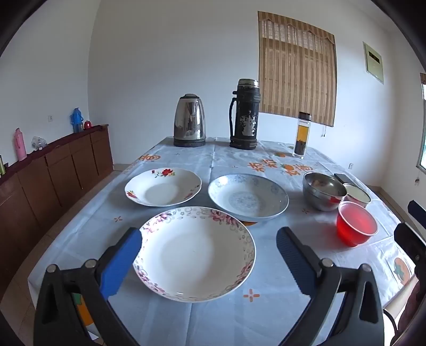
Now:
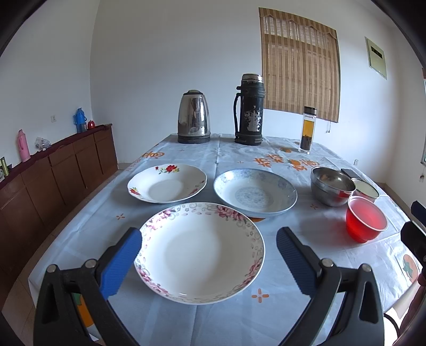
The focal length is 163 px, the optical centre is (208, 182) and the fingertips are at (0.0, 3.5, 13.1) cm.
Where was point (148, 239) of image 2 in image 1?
[145, 242]
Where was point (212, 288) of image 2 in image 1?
[206, 287]
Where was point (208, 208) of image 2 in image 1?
[202, 212]
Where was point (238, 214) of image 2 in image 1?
[231, 219]
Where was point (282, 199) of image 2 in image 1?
[274, 204]
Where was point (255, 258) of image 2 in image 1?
[246, 260]
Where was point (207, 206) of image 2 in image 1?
[202, 210]
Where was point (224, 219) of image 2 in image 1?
[217, 223]
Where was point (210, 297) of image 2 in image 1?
[204, 296]
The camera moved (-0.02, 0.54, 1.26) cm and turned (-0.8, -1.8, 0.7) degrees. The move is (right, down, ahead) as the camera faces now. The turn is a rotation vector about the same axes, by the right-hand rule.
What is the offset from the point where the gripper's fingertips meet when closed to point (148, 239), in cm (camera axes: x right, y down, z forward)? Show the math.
Same point in image 1: (145, 242)
Lens distortion: too large to triangulate
Estimated depth ≈ 21.7 cm
Right of the camera ≈ -8.8 cm
Down from the camera ≈ 8.5 cm
From the fingertips = (right, down, depth) - fingertips = (-8.8, 8.5, 21.7) - (0.0, 3.5, 13.1) = (-8.8, 5.0, 8.6) cm
Between the fingers? no
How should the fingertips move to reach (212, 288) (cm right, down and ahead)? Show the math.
Same point in image 1: (206, 287)
Lens distortion: too large to triangulate
Estimated depth ≈ 16.4 cm
Right of the camera ≈ 0.5 cm
Down from the camera ≈ 12.6 cm
From the fingertips = (right, down, depth) - fingertips = (0.5, 12.6, 16.4) - (0.0, 3.5, 13.1) = (0.5, 9.1, 3.3) cm
Between the fingers? no
